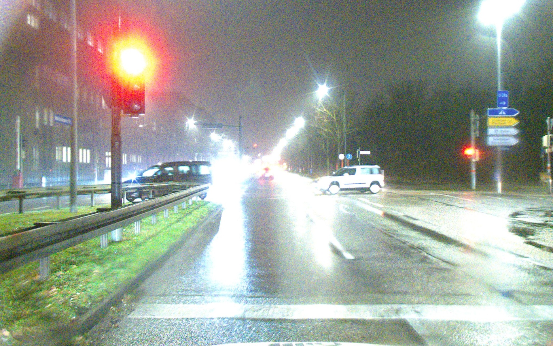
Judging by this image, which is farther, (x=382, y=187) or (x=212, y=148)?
(x=212, y=148)

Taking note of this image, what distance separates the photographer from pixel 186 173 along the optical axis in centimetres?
2234

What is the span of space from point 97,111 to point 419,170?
4428 cm

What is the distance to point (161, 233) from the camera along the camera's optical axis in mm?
9477

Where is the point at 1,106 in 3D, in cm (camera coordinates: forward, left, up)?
(4172, 2512, 543)

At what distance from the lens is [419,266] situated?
300 inches

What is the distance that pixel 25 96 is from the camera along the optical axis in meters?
45.9

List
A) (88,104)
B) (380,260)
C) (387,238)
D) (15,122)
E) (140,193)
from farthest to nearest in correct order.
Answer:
(88,104), (15,122), (140,193), (387,238), (380,260)

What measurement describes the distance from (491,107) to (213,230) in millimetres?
20195

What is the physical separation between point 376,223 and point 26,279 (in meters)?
9.74

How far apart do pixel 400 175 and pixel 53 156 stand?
40.4m

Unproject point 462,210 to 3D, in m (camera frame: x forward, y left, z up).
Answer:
(17.46, -6.82, -1.43)

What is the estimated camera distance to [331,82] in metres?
58.9

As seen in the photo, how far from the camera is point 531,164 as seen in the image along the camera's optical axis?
48629 mm

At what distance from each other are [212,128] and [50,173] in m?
19.8

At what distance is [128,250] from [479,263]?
5880 mm

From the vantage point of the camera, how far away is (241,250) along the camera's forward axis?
895 centimetres

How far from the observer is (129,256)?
6.95 meters

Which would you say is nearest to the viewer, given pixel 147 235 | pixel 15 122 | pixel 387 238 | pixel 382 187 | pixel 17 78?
pixel 147 235

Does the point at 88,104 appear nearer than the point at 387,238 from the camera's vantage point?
No

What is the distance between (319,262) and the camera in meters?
7.92

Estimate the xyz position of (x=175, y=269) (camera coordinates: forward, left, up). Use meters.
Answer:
(7.22, 1.64, -1.47)

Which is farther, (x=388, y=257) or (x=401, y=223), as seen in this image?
(x=401, y=223)
